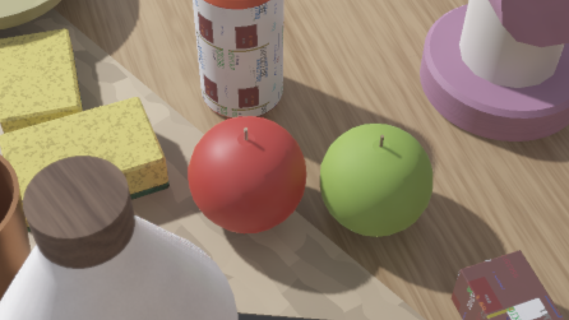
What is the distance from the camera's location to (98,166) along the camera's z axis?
258mm

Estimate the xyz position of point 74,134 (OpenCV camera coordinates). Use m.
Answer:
(-0.152, -0.019, 0.631)

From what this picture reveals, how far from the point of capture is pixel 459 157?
666mm

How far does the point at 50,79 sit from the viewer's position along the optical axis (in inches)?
26.67

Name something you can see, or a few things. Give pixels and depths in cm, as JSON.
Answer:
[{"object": "can", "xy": [239, 31], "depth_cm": 61.2}]

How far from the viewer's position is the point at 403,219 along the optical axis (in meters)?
0.58

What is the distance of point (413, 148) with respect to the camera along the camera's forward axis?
0.58 meters

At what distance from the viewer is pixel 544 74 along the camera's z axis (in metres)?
0.66

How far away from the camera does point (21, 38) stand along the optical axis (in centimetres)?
70.6

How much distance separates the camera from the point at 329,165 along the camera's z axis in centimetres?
58.7
